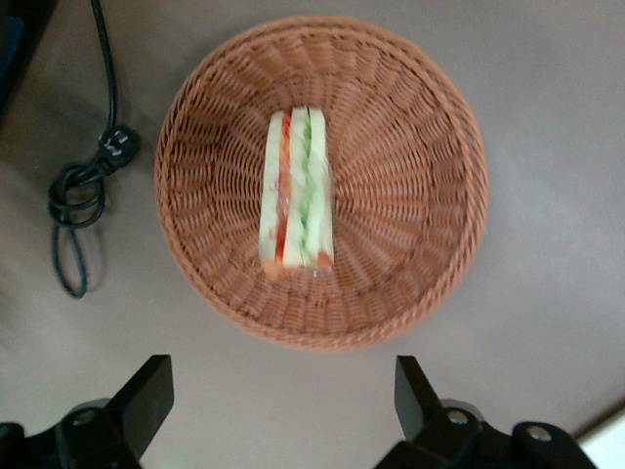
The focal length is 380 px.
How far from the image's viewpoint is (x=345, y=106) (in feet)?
1.137

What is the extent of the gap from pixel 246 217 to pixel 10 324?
1.230 ft

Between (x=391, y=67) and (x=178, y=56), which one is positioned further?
(x=178, y=56)

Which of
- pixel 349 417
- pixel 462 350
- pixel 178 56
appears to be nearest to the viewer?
pixel 178 56

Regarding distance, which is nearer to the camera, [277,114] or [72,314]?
[277,114]

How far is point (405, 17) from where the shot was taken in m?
0.324

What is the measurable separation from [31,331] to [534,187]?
61.7 cm

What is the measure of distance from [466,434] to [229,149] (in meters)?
0.334

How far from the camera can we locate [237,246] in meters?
0.400

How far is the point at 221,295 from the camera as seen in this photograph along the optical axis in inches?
14.88

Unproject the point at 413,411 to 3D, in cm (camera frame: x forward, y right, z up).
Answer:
(11.9, 3.1, -5.4)

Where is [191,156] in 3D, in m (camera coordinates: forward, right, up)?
(0.362, -0.118, 0.079)

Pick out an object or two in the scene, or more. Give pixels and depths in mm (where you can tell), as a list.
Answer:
- basket [409, 176]: 352 mm
- sandwich [297, 191]: 300 mm
- black cable [101, 166]

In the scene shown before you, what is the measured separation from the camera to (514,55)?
1.044 ft

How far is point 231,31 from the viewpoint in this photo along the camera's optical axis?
351 millimetres

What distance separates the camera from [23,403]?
535mm

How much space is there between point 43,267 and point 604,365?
2.090ft

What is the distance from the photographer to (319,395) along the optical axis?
0.446 meters
